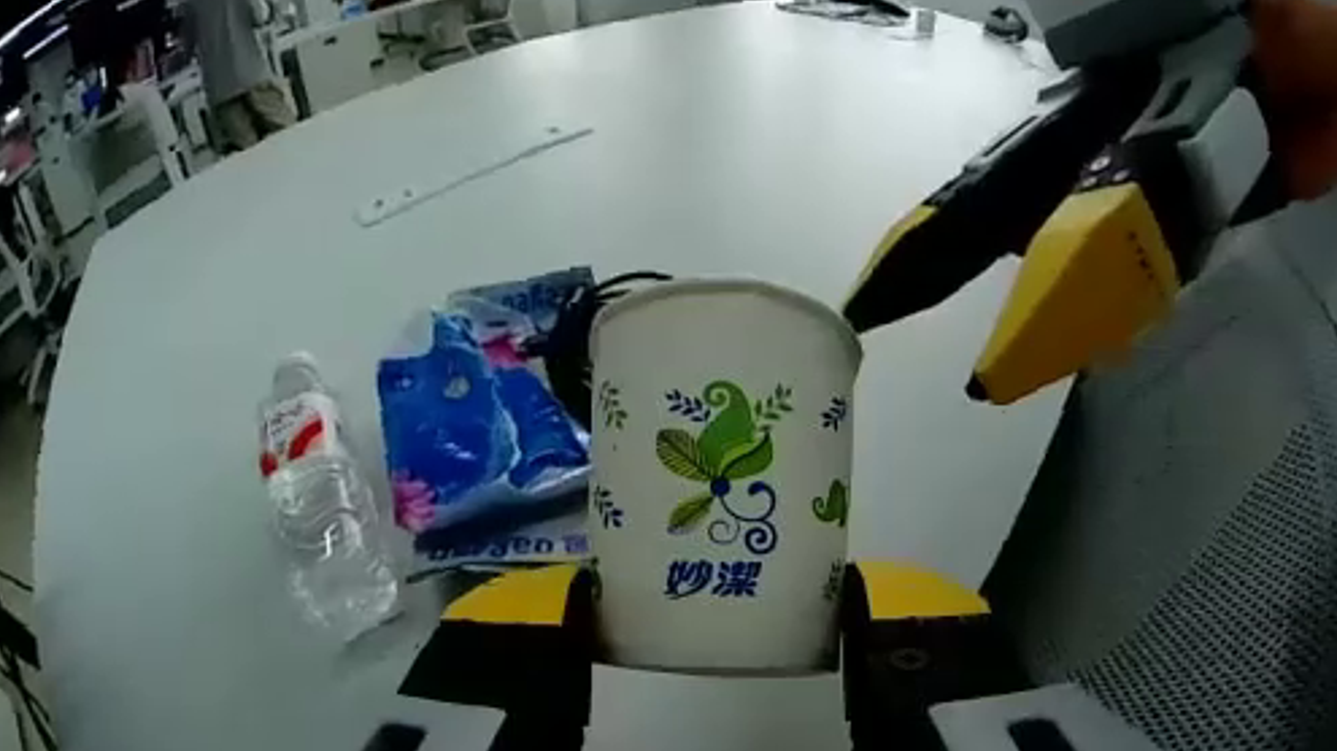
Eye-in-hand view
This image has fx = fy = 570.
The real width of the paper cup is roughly 2.0 inches.
